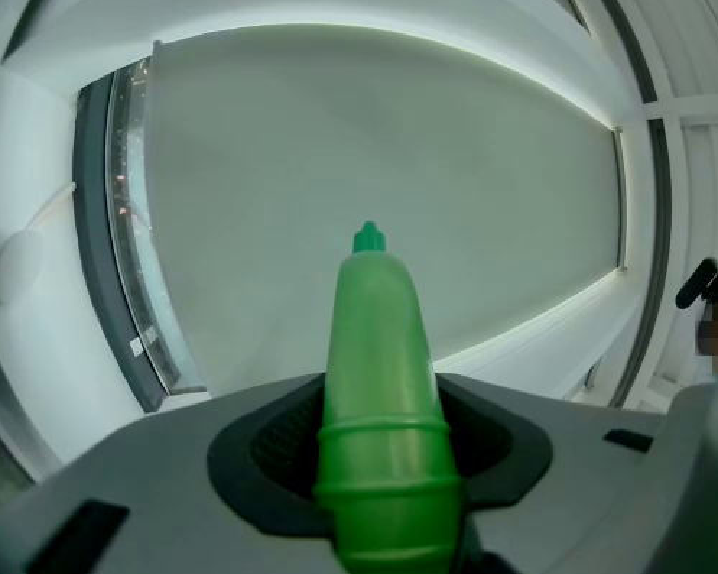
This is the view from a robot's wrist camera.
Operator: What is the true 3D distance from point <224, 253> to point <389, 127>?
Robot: 357 millimetres
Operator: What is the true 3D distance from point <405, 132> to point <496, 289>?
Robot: 423 millimetres
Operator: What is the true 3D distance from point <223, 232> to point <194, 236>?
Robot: 50 millimetres
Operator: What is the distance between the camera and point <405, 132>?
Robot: 342 millimetres
